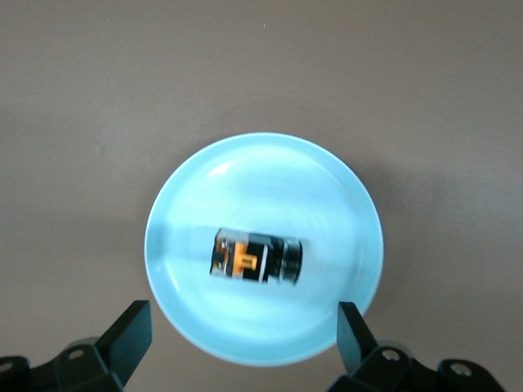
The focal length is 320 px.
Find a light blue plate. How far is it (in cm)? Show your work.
Position in the image: (270, 175)
Edges: (180, 333), (345, 164)
Size in the image = √((345 - 180)² + (333 - 164)²) = 236 px
Real size ≈ 18.8 cm
Distance = focal length × real size / size in the image = 320 × 18.8 / 236 = 25.5 cm
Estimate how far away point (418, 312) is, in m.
0.271
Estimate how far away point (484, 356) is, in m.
0.275
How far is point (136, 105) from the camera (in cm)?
25.3
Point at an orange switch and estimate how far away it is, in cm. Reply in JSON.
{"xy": [257, 257], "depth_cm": 23.2}
